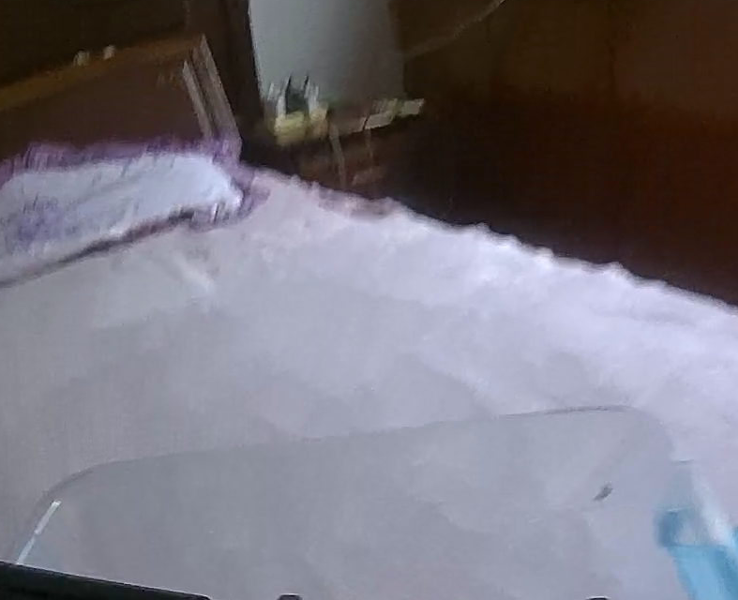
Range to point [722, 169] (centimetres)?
Looks like 130.4 cm.
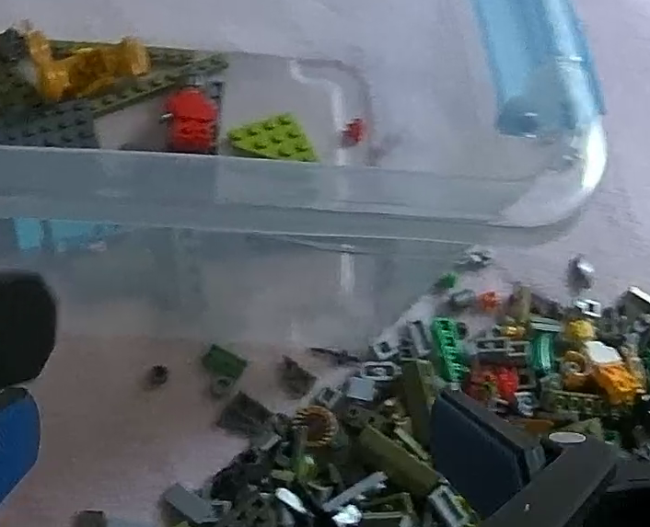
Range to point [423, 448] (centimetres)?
Looks like 24.5 cm.
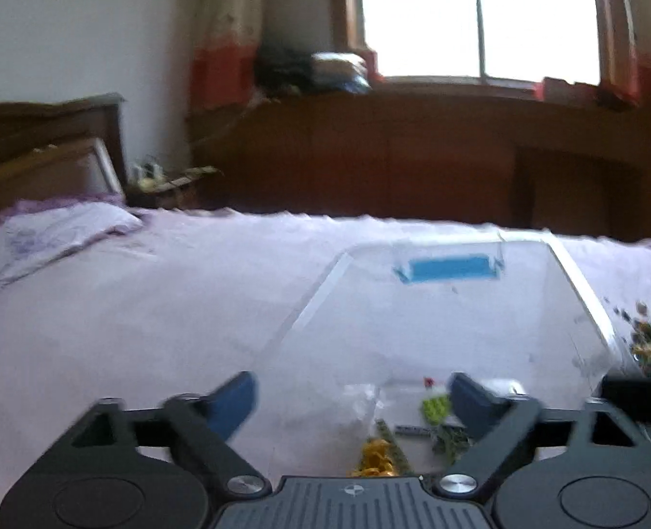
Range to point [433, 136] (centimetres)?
Looks like 138.5 cm.
